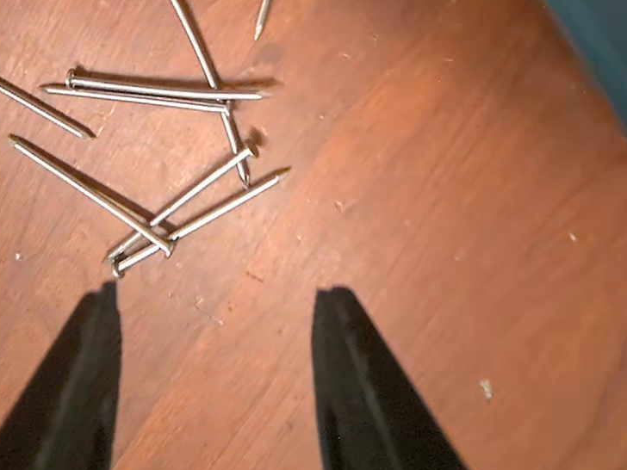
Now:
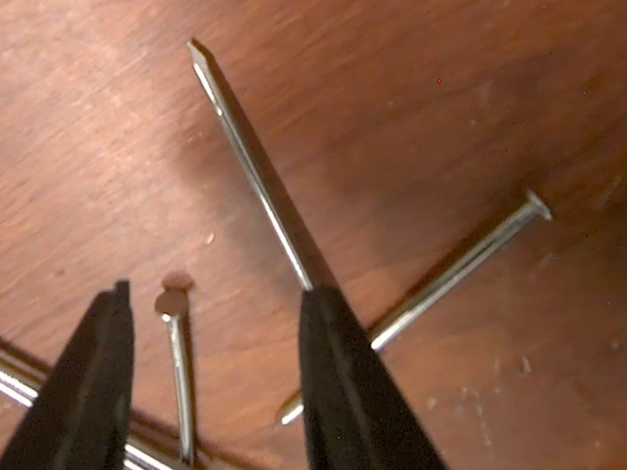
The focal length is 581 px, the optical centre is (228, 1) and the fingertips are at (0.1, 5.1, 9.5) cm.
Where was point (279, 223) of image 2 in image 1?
out of view
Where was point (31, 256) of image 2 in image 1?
[86, 2]
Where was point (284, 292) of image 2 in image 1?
out of view
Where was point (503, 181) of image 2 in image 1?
out of view
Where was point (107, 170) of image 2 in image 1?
out of view
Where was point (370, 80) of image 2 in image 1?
out of view
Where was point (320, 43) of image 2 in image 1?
out of view
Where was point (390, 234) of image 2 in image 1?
out of view
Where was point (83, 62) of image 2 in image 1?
out of view
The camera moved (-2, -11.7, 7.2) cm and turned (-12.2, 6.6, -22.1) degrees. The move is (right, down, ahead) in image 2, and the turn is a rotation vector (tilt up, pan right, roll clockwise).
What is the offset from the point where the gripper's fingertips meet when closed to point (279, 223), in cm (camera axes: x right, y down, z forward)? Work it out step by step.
Match in image 1: out of view, so can't triangulate
Estimated depth ~ 11.4 cm
Right of the camera ~ 1.0 cm
Down from the camera ~ 4.1 cm
Offset = (right, down, depth) - fingertips = (1.0, 4.1, 11.4) - (0.1, 5.1, 9.5) = (0.9, -1.0, 1.9) cm
Between the fingers? no
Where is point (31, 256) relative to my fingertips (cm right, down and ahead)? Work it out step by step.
Match in image 1: (86, 2)
Lens distortion: small
With the camera's turn undone = (86, 2) rotated by (12.2, -6.6, 22.1) degrees = (44, -194)
Shift in y = -194 - 256 = -450 px
Pixels from centre = -194 - 1 = -195 px
Depth = (focal length * move down - pixels from centre * move ahead) / shift = (581 * (-11.7) - (-195) * 7.2) / (-450) = (-6797.7 - (-1404)) / (-450) = -5393.7 / (-450) = 12.0 cm
Right of the camera ~ -4.1 cm
Down from the camera ~ 4.9 cm
Offset = (right, down, depth) - fingertips = (-4.1, 4.9, 12.0) - (0.1, 5.1, 9.5) = (-4.2, -0.2, 2.5) cm
Between the fingers? no
